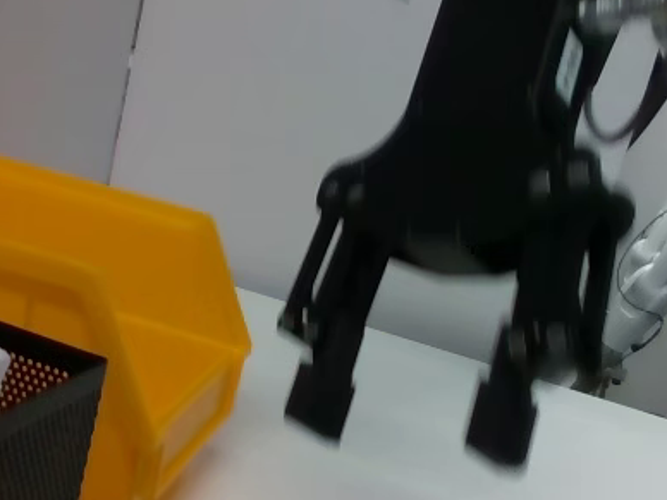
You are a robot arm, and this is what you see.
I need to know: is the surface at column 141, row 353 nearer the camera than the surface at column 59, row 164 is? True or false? true
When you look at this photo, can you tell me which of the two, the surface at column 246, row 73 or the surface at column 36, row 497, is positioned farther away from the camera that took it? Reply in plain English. I think the surface at column 246, row 73.
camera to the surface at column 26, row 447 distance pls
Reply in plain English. I'd estimate 0.295 meters.
